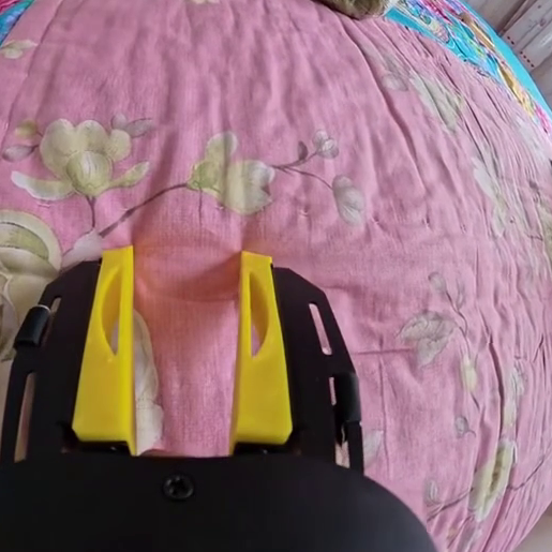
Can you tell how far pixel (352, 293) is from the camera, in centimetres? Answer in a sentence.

From where the picture was taken, pixel (352, 293) is about 17.5 cm away.

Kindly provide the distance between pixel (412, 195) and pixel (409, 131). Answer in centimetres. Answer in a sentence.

A straight line from pixel (412, 195) to pixel (409, 131) would be 7.8 cm long.

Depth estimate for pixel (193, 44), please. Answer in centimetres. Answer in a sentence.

Seen from the camera, pixel (193, 44) lies at a depth of 18.4 cm.

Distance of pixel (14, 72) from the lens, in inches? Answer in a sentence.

The z-distance from the camera to pixel (14, 72) is 4.8 in.

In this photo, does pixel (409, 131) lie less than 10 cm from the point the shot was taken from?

No.

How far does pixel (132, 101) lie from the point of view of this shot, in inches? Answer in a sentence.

The distance between the lens and pixel (132, 101) is 6.0 in.

